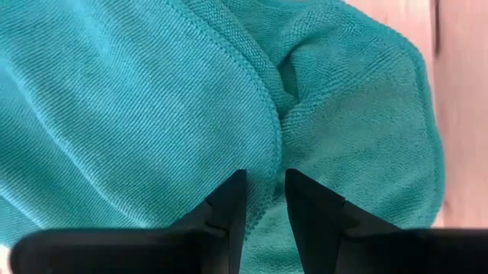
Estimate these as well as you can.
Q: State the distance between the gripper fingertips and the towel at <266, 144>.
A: 1.9 centimeters.
